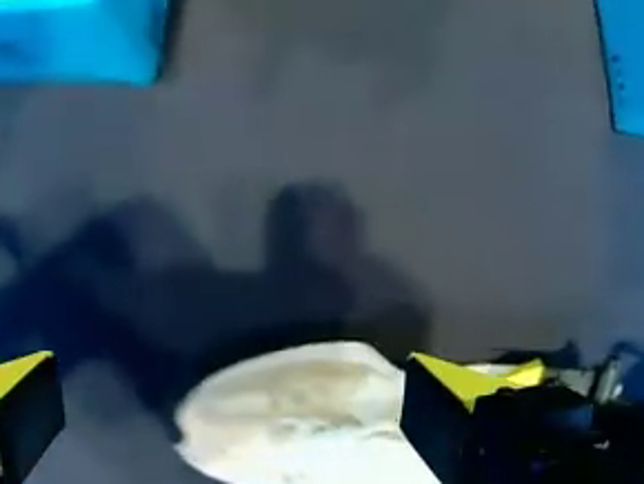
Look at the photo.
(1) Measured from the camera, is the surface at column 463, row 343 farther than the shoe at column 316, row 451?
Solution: yep
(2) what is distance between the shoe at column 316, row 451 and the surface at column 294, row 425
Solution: roughly 0.022 metres
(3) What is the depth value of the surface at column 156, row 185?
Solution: roughly 0.329 metres
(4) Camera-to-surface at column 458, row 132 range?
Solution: roughly 0.357 metres
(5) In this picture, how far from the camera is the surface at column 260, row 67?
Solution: roughly 0.335 metres
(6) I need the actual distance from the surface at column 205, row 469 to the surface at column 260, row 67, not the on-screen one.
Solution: roughly 0.292 metres
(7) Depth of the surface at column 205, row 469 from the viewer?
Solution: roughly 0.282 metres
